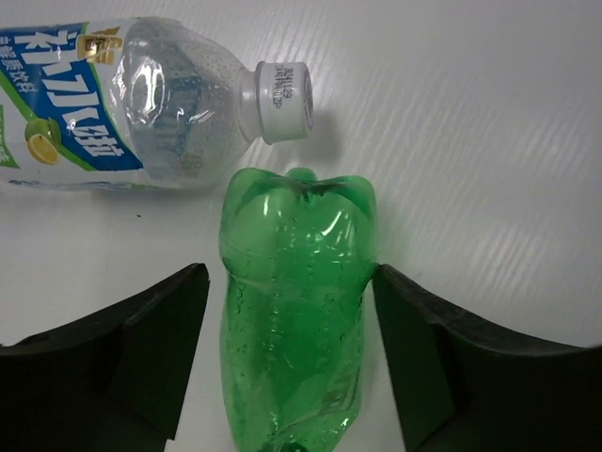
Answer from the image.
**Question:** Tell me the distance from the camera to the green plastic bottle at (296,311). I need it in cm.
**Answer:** 13.1

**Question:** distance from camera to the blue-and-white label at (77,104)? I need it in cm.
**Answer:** 12.7

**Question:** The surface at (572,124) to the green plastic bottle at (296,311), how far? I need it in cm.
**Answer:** 14.6

